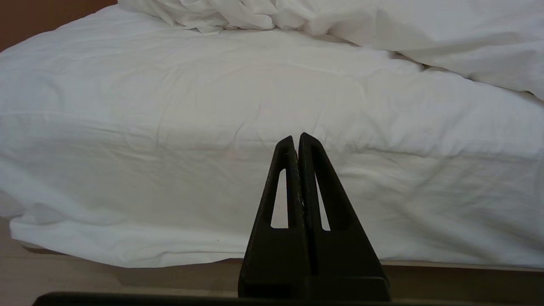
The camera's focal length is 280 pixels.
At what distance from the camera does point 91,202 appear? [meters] 0.471 metres
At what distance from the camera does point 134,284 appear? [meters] 0.727 metres
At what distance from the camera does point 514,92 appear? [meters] 0.431 metres
